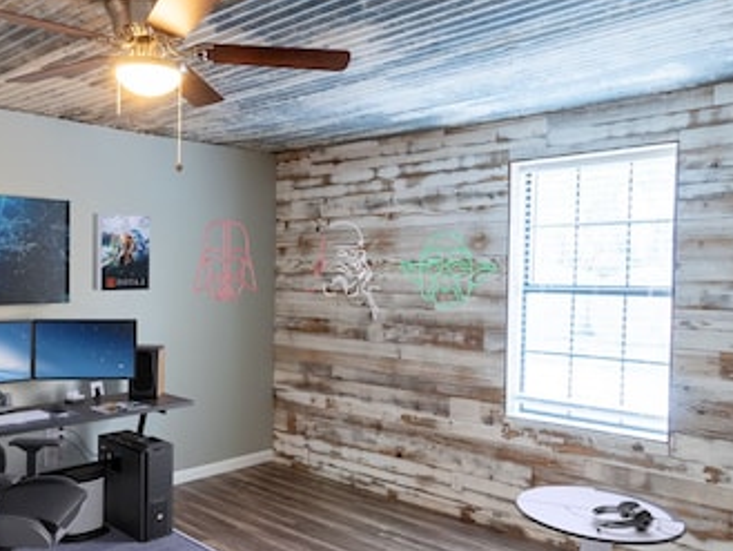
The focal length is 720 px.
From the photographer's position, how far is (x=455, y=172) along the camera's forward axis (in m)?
4.55

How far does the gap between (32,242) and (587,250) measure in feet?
10.2

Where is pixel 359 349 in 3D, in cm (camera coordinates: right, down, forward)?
(-6, 51, 500)

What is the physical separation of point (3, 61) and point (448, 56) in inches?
75.1

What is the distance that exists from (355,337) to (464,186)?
1286mm

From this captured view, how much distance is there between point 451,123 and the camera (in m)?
4.48

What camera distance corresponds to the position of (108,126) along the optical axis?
4.30 meters

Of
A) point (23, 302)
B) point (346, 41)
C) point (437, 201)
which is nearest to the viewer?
point (346, 41)

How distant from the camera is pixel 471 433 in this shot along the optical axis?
14.6ft

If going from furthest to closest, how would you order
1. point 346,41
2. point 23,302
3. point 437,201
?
point 437,201
point 23,302
point 346,41

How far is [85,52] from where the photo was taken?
2883 mm

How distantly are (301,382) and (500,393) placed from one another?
1622 mm

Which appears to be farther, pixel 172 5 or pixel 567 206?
pixel 567 206

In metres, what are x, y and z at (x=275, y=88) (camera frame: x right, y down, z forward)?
(-0.45, -0.90, 3.47)

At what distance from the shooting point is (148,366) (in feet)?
13.7

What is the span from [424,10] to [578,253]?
2.04 metres

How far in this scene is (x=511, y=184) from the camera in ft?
14.2

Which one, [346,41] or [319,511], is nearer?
[346,41]

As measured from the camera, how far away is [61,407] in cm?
379

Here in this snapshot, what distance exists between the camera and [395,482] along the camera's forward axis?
4.80 metres

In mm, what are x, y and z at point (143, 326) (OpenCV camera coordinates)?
(-1483, 341, 4596)

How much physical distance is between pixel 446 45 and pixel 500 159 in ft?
4.85

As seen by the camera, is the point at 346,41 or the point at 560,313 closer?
the point at 346,41
